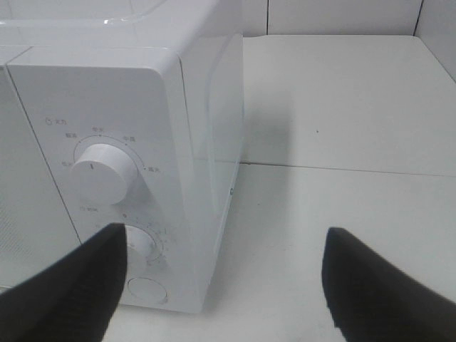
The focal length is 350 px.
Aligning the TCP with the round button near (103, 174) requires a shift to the left.
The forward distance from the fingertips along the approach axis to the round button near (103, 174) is 102mm.
